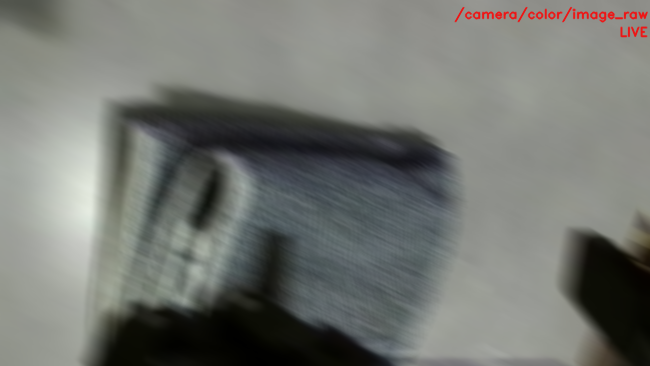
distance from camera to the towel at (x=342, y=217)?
0.280 m
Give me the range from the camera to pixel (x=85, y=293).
0.265 m
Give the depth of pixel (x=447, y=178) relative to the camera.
0.336 m
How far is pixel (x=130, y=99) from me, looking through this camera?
0.245 m
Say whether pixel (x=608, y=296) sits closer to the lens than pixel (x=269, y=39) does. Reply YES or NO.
YES
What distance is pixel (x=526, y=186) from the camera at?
0.483 m
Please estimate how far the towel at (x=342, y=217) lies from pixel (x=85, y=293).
0.136 m
